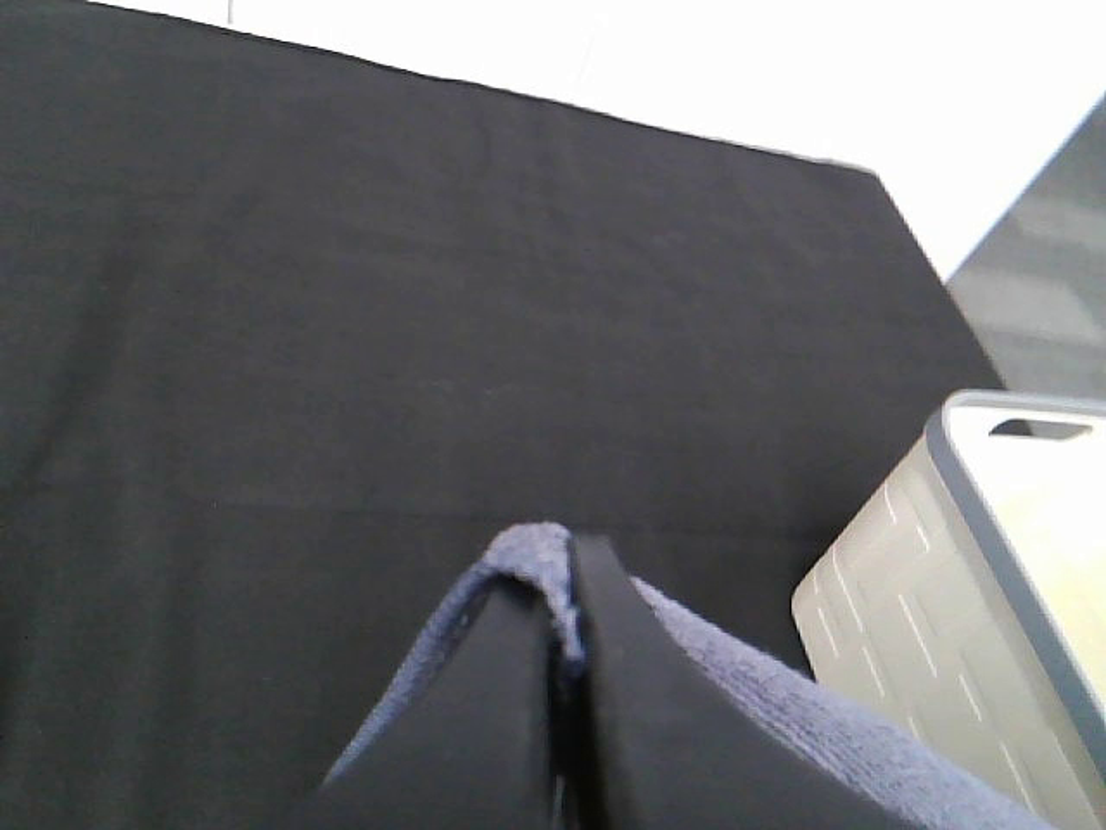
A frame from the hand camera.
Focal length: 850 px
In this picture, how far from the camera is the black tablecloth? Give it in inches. 26.3 inches
